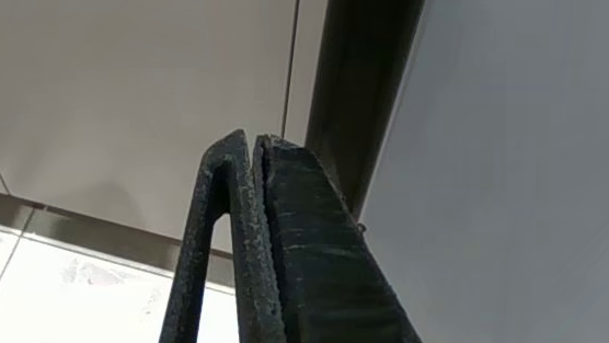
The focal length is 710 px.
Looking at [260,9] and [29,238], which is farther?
[29,238]

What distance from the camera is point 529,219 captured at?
18.98 inches

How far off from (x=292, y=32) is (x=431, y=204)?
5.91 inches

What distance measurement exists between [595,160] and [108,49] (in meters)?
0.353

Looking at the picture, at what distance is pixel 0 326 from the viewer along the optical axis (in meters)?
0.826

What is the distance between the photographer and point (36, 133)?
26.87 inches

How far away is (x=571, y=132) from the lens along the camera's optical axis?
1.319 feet

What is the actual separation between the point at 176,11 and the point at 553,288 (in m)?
0.344

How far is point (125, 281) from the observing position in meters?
0.867

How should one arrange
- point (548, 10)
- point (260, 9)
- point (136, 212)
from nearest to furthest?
point (548, 10) < point (260, 9) < point (136, 212)

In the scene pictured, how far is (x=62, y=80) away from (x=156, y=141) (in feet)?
0.339

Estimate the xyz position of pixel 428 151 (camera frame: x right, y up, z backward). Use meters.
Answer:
(0.072, 0.012, -0.437)

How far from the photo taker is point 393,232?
1.719 ft

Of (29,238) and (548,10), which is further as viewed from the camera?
(29,238)

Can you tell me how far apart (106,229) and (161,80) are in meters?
0.398

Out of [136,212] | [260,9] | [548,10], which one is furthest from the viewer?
[136,212]

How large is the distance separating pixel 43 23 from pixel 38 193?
0.311 metres

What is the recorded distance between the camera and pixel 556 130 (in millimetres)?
404

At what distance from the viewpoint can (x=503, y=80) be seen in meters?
0.379

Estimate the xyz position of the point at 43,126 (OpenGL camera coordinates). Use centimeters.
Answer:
(-25.8, 4.5, -66.8)

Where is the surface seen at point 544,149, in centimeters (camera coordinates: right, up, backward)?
(13.2, 1.2, -41.8)

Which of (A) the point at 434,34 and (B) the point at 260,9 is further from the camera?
(B) the point at 260,9

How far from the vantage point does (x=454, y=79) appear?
1.255 ft
